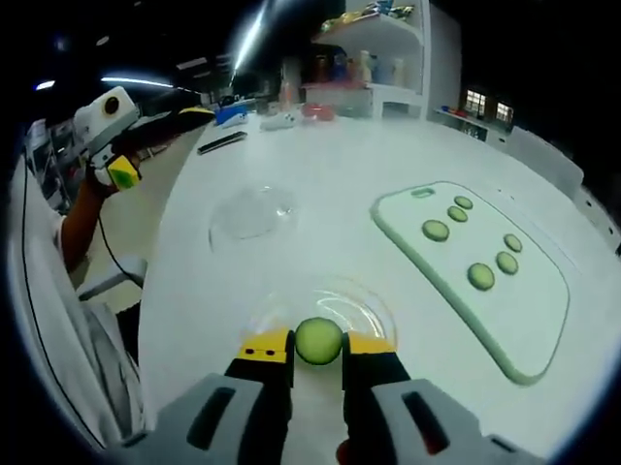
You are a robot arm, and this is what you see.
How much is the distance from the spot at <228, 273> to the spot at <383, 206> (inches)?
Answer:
~7.4 inches
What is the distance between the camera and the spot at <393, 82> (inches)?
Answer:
Maybe 31.6 inches.
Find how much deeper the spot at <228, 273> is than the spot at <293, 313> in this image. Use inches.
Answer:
The gap is 1.2 inches.
